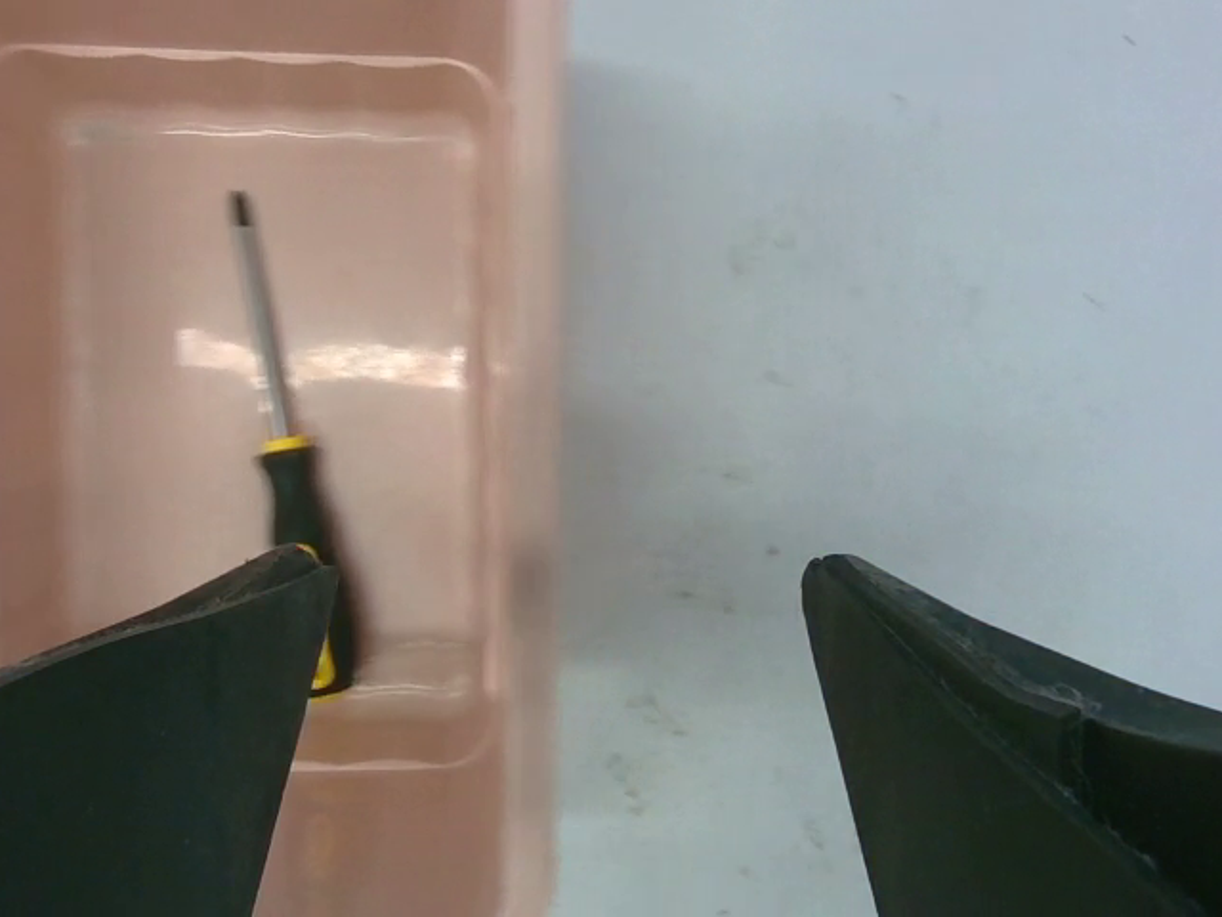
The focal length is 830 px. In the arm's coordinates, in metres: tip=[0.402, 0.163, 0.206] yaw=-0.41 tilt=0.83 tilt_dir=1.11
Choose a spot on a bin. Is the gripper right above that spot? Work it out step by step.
Bin: at (526, 381)
Where the gripper would land: (554, 523)
Error right in the image ≈ -0.007 m
Error up in the image ≈ 0.034 m
Image right, in the arm's axes = (cos(yaw), sin(yaw)) = (cos(-0.41), sin(-0.41)) = (0.917, -0.399)
Image up, in the arm's axes = (-sin(yaw), cos(yaw)) = (0.399, 0.917)
Move = error right × image right + error up × image up = -0.007 × (0.917, -0.399) + 0.034 × (0.399, 0.917) = (0.007, 0.034) m
Goal = tip + move = (0.402, 0.163) + (0.007, 0.034) = (0.409, 0.197) m
Length of the move = √(0.007² + 0.034²) = 0.035 m
Lined up (within 0.02 m)? 0.035 ≥ 0.02, so no
